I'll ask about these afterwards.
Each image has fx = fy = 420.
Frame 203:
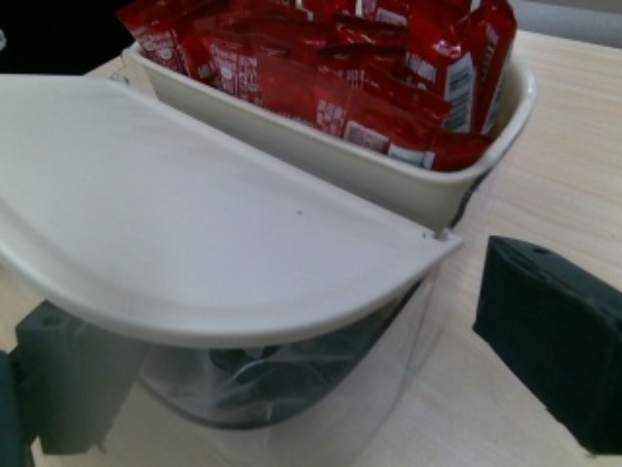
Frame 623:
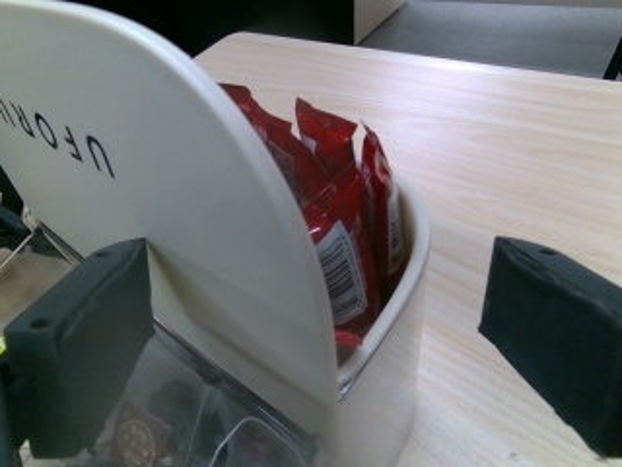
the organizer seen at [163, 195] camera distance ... 7.6 cm
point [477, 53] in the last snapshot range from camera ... 161.4 cm
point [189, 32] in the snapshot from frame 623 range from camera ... 94.4 cm
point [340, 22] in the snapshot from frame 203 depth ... 14.4 cm
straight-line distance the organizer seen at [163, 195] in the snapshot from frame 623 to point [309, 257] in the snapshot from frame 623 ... 2.9 cm
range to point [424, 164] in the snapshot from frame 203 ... 11.7 cm
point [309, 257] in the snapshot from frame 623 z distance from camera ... 7.2 cm
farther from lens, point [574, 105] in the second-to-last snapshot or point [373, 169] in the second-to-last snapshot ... point [574, 105] in the second-to-last snapshot
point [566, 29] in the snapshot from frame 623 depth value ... 159.9 cm
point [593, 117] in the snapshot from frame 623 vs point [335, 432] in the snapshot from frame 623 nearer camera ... point [335, 432] in the snapshot from frame 623
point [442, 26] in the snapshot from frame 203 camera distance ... 13.5 cm
